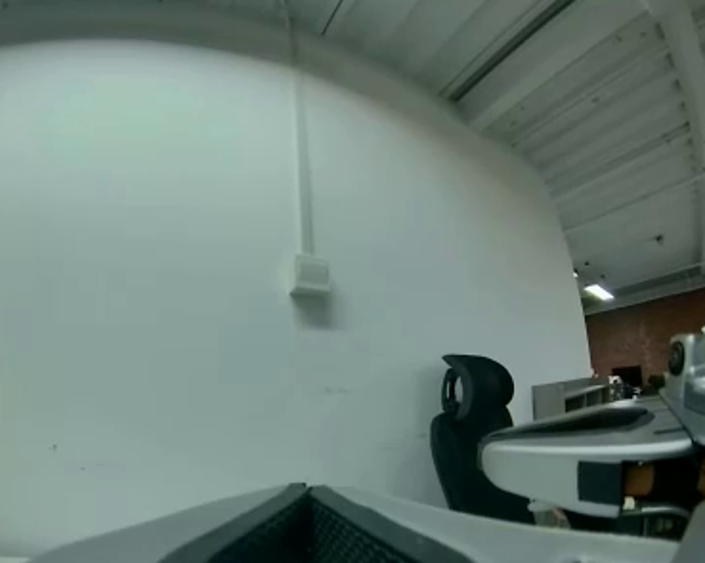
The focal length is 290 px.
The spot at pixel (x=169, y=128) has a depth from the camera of 64.5 centimetres.
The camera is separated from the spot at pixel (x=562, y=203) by 265.1 centimetres.
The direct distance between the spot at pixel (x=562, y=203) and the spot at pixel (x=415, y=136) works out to 232.3 centimetres.
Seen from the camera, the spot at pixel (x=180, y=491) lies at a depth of 38.5 centimetres.
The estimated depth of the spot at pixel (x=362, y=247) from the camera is 82.2 centimetres.
